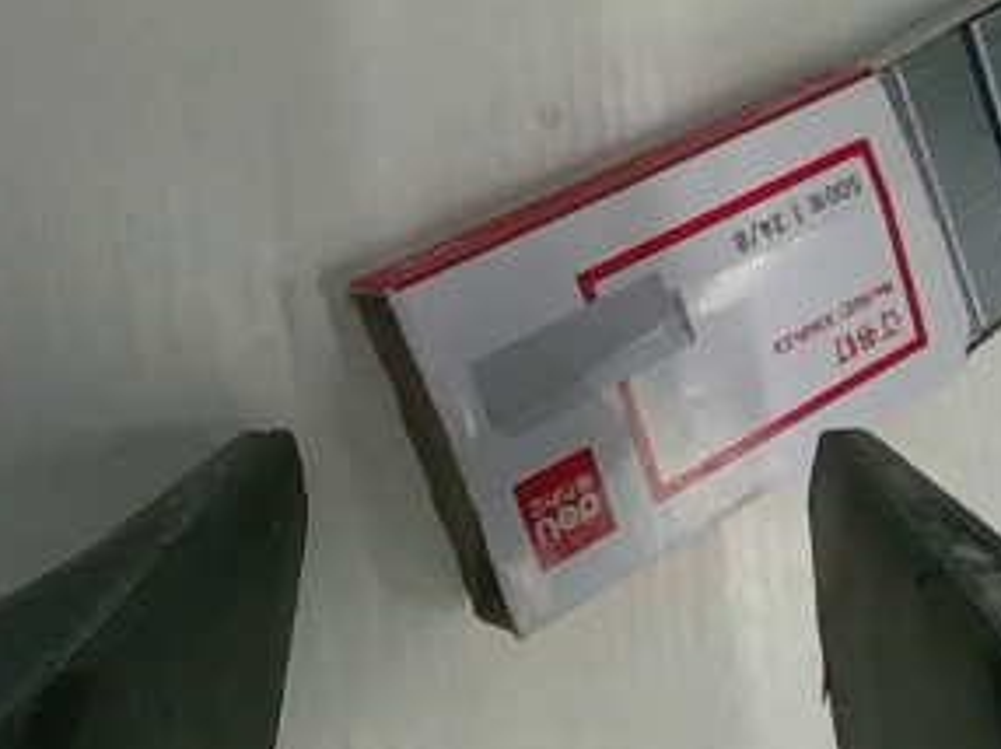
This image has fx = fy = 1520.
Q: width of the white-and-red box at column 694, row 313? Answer in a sentence.
A: Measured across, the white-and-red box at column 694, row 313 comes to 40 millimetres.
